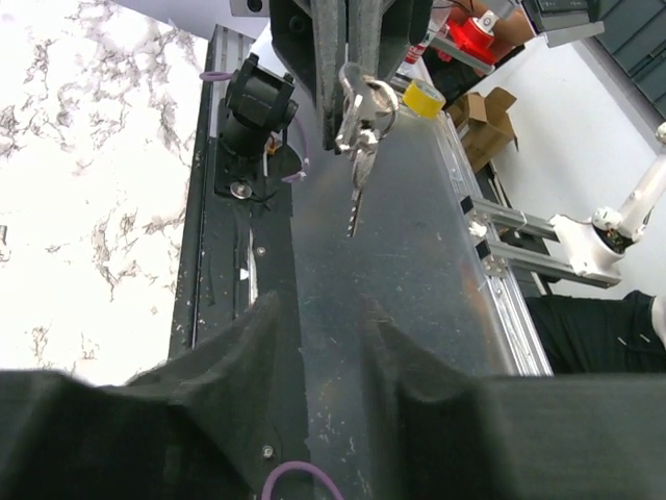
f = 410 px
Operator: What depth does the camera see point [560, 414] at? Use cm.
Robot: Around 3.2 centimetres.
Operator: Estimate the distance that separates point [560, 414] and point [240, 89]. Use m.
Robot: Around 0.530 metres.
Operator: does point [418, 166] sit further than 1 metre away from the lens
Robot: No.
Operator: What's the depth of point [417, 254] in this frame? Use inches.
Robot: Around 27.0 inches.
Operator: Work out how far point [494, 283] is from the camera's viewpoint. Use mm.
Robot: Around 748 millimetres.
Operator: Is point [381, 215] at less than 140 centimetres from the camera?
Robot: Yes.
